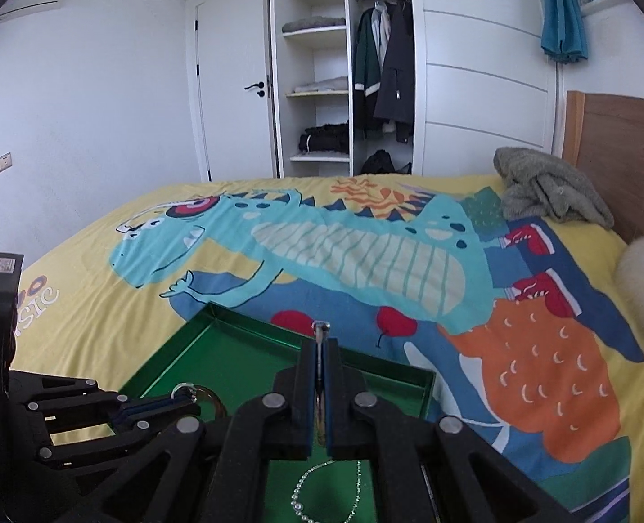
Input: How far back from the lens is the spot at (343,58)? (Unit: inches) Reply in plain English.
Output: I'd estimate 58.8 inches.
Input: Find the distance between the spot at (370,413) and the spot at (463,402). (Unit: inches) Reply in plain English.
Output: Just about 8.8 inches.
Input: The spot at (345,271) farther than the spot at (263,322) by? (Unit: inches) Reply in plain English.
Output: About 4.7 inches.
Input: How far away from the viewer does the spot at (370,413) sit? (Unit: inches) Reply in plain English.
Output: Approximately 2.8 inches.
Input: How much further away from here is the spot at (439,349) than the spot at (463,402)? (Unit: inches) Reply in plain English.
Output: That's about 2.8 inches.
